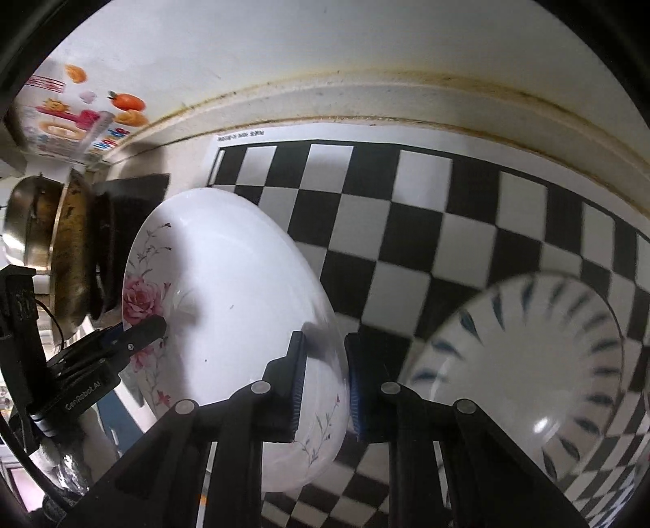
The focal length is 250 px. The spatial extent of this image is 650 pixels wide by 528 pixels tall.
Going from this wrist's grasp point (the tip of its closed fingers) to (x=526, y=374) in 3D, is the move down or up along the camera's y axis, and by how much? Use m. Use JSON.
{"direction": "down", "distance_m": 0.039}

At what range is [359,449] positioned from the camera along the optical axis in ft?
0.612

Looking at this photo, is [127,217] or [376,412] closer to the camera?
[376,412]

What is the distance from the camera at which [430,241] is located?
177 millimetres

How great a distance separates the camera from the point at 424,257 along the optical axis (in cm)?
17.8

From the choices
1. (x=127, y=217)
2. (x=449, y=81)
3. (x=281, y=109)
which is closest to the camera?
(x=449, y=81)

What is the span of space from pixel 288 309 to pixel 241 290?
0.041 m

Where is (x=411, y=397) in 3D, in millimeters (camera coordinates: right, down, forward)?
(26, 38, 70)

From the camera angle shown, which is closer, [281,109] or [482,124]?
[482,124]

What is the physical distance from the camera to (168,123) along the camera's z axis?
0.274 metres

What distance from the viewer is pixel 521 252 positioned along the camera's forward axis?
0.149m

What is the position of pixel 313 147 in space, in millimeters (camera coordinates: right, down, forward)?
(-15, -123, 218)

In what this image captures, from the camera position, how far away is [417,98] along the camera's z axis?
15.8 centimetres

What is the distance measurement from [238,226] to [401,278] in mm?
121

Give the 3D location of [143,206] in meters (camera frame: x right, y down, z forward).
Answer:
(-0.330, -0.126, 0.348)

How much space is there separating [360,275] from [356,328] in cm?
4.2

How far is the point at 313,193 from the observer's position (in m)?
0.216

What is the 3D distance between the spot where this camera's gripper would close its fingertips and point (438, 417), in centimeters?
7.3

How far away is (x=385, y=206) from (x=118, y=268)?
45.5 cm

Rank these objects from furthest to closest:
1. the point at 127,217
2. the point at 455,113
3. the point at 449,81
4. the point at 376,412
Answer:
the point at 127,217
the point at 455,113
the point at 449,81
the point at 376,412

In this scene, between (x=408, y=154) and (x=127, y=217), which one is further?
(x=127, y=217)

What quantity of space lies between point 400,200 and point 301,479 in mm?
203

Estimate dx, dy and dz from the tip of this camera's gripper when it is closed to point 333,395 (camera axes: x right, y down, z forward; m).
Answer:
(0.001, 0.018, -0.020)

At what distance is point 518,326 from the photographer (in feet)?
0.486

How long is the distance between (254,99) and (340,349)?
0.835 feet

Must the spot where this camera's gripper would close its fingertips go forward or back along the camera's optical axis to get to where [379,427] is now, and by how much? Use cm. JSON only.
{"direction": "back", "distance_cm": 6.4}

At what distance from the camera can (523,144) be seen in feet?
0.470
